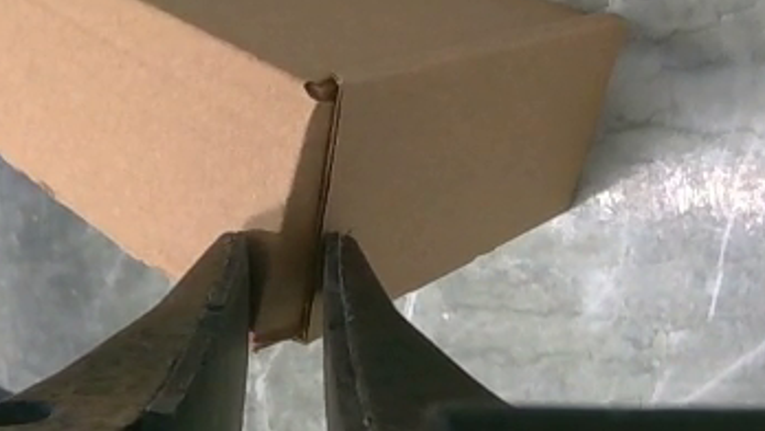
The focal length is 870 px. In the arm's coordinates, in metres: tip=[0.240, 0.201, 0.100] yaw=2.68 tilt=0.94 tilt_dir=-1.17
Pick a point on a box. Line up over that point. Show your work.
Box: pixel (196, 64)
Spot straight below the gripper: (406, 208)
Offset right in the image ≈ -0.020 m
Offset up in the image ≈ 0.030 m
Image right, in the arm's axes = (cos(yaw), sin(yaw)) = (cos(2.68), sin(2.68)) = (-0.895, 0.445)
Image up, in the arm's axes = (-sin(yaw), cos(yaw)) = (-0.445, -0.895)
Move = offset right × image right + offset up × image up = -0.020 × (-0.895, 0.445) + 0.030 × (-0.445, -0.895) = (0.005, -0.036) m
New position = tip + move = (0.240, 0.201) + (0.005, -0.036) = (0.245, 0.165) m
Length of the move = √(0.005² + (-0.036)²) = 0.036 m
Lined up before moving (within 0.02 m)? 0.036 ≥ 0.02, so no
